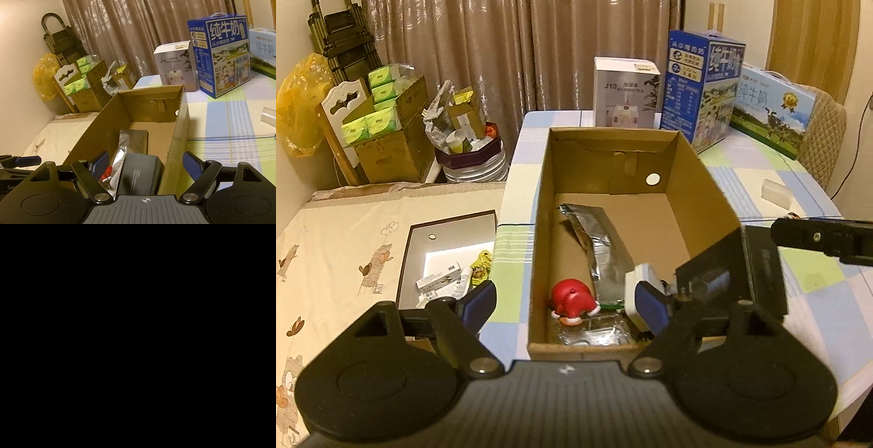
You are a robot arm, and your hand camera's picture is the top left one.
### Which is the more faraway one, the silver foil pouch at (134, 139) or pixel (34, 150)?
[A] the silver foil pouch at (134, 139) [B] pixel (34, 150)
[B] pixel (34, 150)

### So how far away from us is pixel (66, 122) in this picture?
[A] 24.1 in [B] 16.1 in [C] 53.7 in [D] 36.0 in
[C] 53.7 in

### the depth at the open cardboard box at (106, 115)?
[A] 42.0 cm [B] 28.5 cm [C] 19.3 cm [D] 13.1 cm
[A] 42.0 cm

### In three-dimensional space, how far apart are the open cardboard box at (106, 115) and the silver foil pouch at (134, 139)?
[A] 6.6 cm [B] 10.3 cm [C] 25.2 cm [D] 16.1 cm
[B] 10.3 cm

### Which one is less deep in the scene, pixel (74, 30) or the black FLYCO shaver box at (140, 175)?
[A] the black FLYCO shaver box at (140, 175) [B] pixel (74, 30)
[A] the black FLYCO shaver box at (140, 175)

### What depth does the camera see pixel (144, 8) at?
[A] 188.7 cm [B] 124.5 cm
[B] 124.5 cm

